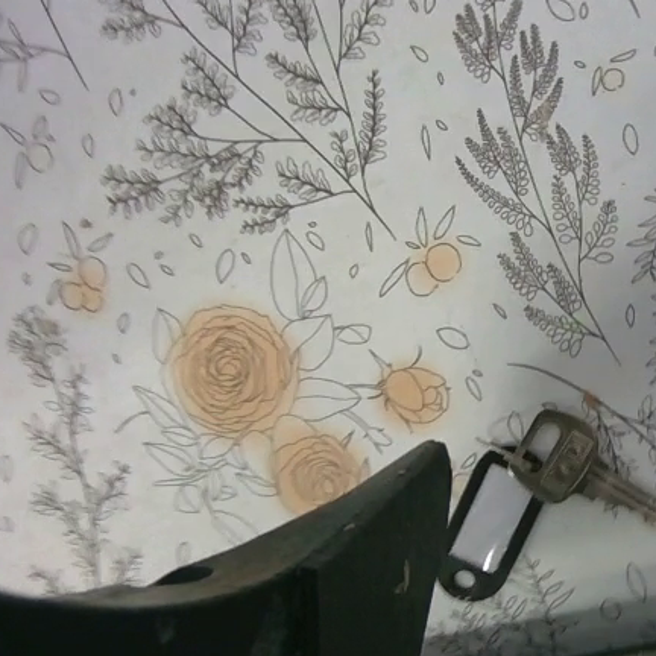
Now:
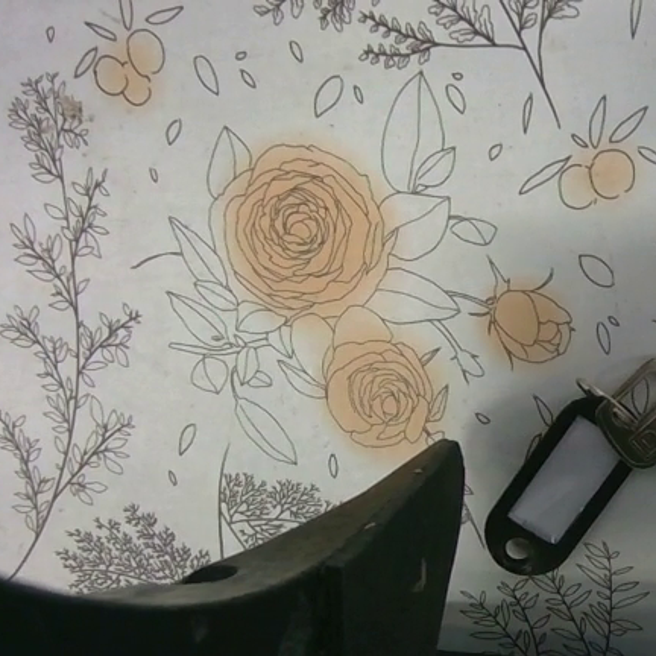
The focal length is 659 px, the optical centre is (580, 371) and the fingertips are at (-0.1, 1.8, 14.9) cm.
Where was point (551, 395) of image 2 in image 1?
[452, 448]
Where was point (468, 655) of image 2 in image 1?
out of view
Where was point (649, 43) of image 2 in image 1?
[442, 160]
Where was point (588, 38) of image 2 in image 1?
[398, 170]
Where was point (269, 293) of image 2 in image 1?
[218, 423]
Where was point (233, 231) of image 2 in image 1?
[181, 384]
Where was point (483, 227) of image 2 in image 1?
[360, 329]
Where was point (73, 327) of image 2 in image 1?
[82, 489]
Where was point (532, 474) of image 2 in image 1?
[462, 518]
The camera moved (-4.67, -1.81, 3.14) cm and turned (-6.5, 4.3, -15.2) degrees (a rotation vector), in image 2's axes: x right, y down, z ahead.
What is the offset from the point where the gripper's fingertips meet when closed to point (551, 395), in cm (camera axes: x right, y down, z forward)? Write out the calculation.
In image 1: (452, 448)
Lens distortion: small
Without the rotation = (452, 448) rotated by (6.5, -4.3, 15.2) degrees = (395, 331)
Parallax in x = 395 - 551 = -156 px
Pixels from centre = 395 - 580 = -185 px
Depth = (focal length · move right - pixels from centre · move ahead) / parallax = (659 · (-4.67) - (-185) · 3.14) / (-156) = (-3077.53 - (-580.9)) / (-156) = -2496.63 / (-156) = 16.0 cm
Right of the camera = (x - centre x) · depth / focal length = (551 - 580) · 16.0 / 659 = -0.7 cm
Down from the camera = (y - centre y) · depth / focal length = (395 - 371) · 16.0 / 659 = 0.6 cm
Offset = (right, down, depth) - fingertips = (-0.7, 0.6, 16.0) - (-0.1, 1.8, 14.9) = (-0.6, -1.2, 1.1) cm
Between the fingers? no
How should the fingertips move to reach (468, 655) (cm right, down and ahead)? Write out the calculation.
In image 1: out of view, so can't triangulate
Estimated depth ≈ 16.1 cm
Right of the camera = (x - centre x) · depth / focal length = (468 - 580) · 16.1 / 659 = -2.7 cm
Down from the camera = (y - centre y) · depth / focal length = (655 - 371) · 16.1 / 659 = 6.9 cm
Offset = (right, down, depth) - fingertips = (-2.7, 6.9, 16.1) - (-0.1, 1.8, 14.9) = (-2.6, 5.1, 1.2) cm
Between the fingers? no
